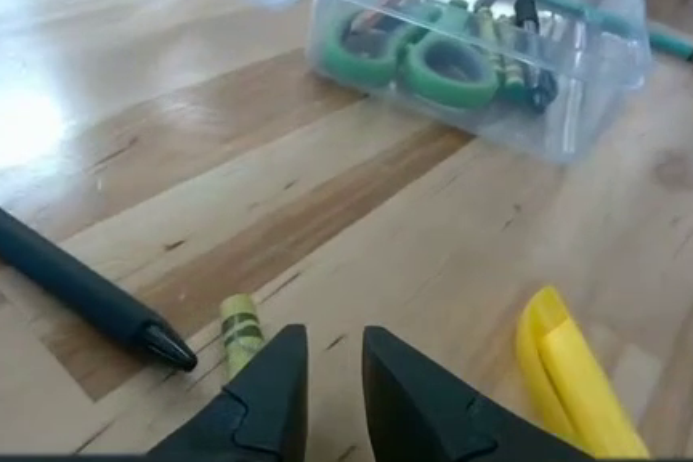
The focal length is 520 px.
For alignment with the box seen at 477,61, would you move the gripper left or right? -> right
How far is the olive-yellow pencil seen at 243,326 from my fingertips? -> approx. 0.9 inches
The box — how far ahead of the fingertips along the approach axis? -> approx. 4.3 inches
